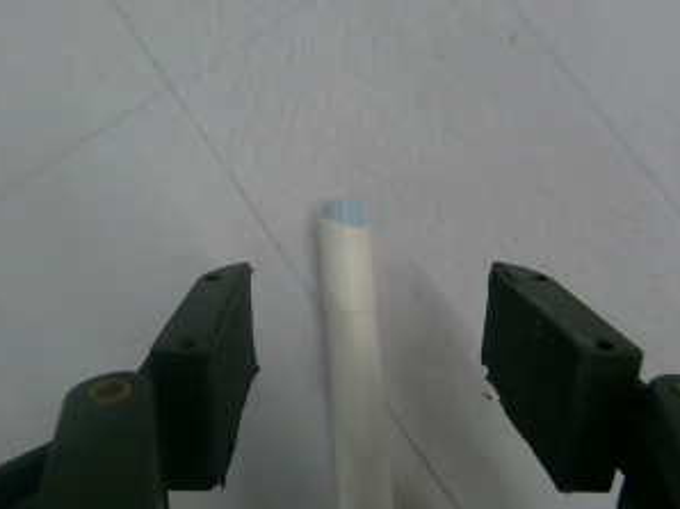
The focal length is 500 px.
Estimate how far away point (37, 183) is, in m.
0.135
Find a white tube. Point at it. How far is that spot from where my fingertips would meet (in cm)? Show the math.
Where the fingertips would meet: pixel (364, 302), depth ≈ 11.2 cm
White tube: pixel (363, 487), depth ≈ 12.2 cm
Forward = object depth - fingertip depth = 12.2 - 11.2 = 1.0 cm
Right of the fingertips ≈ 0.1 cm
Down from the fingertips ≈ 4.6 cm
Distance = √(forward² + right² + down²) = √(1.0² + 0.1² + 4.6²) = 4.7 cm
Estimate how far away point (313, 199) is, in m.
0.133
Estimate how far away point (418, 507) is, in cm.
12.6
